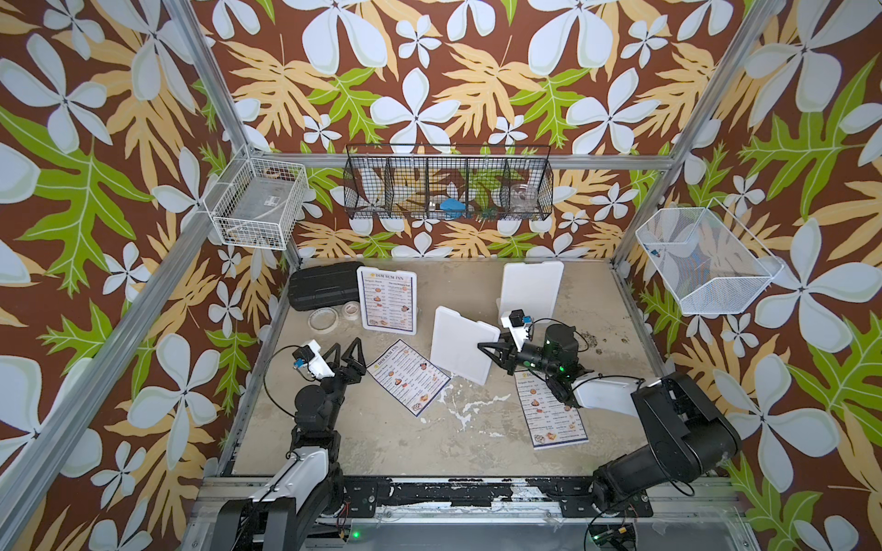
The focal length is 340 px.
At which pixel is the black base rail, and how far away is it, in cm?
(357, 497), 75.4 cm
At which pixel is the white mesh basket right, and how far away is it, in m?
(708, 262), 0.841 m
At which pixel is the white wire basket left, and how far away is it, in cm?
(255, 202), 86.4 cm
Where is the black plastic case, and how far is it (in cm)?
(311, 287), 106.8 cm
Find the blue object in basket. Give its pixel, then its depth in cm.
(452, 208), 95.8 cm
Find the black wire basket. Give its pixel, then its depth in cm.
(404, 181), 101.1 cm
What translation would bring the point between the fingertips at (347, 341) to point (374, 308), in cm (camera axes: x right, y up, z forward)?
3.1, 7.2, 16.8
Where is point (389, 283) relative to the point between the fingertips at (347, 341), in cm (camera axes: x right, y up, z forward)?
8.6, 14.6, 10.8
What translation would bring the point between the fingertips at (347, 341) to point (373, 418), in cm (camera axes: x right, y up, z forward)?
5.0, -21.0, 5.8
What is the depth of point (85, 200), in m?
0.515
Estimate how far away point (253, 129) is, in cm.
89.9
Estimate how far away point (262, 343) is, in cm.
106.1
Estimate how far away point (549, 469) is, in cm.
80.0
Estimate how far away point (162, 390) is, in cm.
66.0
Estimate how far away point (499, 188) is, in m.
1.005
